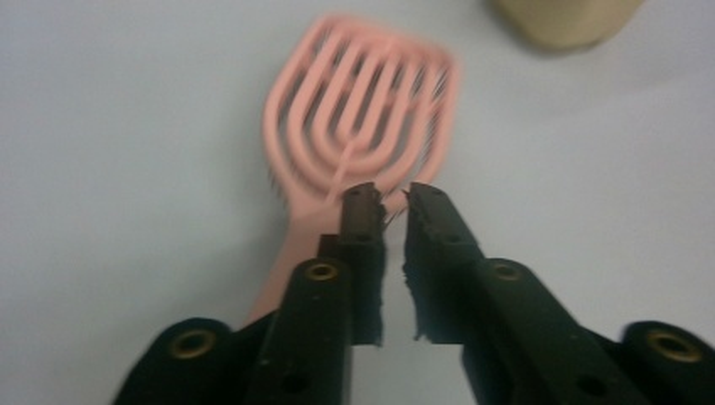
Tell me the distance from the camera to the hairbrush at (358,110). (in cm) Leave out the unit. 15
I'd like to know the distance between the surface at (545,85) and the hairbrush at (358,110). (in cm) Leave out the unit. 15
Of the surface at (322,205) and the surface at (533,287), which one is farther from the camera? surface at (322,205)
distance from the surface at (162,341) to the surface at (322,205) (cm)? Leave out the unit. 7
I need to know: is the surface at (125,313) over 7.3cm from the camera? yes
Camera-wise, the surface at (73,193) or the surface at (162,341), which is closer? surface at (162,341)
